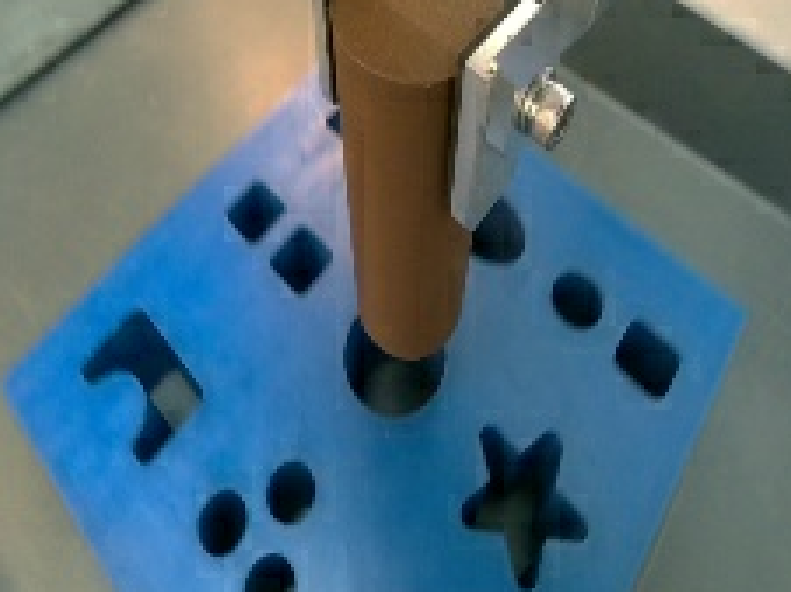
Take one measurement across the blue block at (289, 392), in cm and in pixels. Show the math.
Physical span ≈ 24.2 cm
Edge pixels: (81, 305), (649, 543)
Apparent span = √((649 - 81)² + (543 - 305)²) = 616 px
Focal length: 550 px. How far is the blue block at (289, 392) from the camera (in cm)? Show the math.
Depth = focal length × physical span / apparent span = 550 × 24.2 / 616 = 21.6 cm
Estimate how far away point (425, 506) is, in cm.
20.1
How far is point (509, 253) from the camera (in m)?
0.277
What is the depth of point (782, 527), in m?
0.241
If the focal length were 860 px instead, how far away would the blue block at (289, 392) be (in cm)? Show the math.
Depth = focal length × physical span / apparent span = 860 × 24.2 / 616 = 33.8 cm
